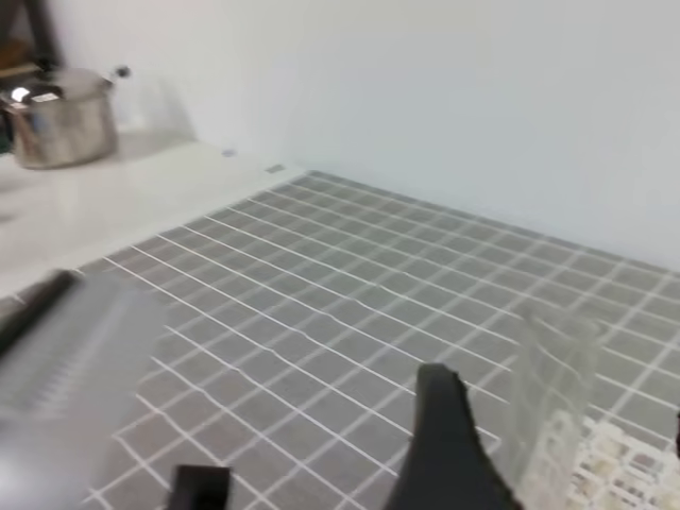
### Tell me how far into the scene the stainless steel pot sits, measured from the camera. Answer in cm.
119.6

